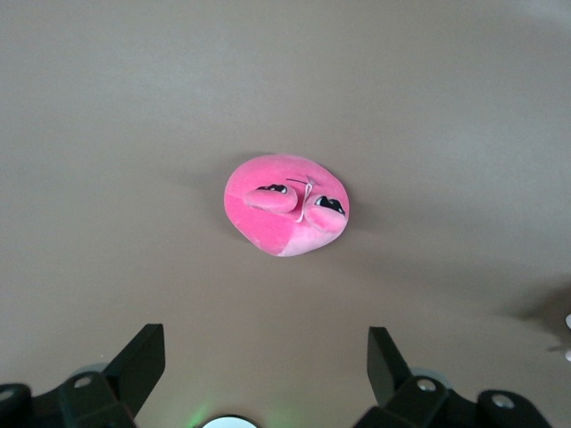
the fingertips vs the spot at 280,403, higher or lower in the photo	higher
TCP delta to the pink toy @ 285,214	1 centimeter right, then 4 centimeters up, then 28 centimeters forward
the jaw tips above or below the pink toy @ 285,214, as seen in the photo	below
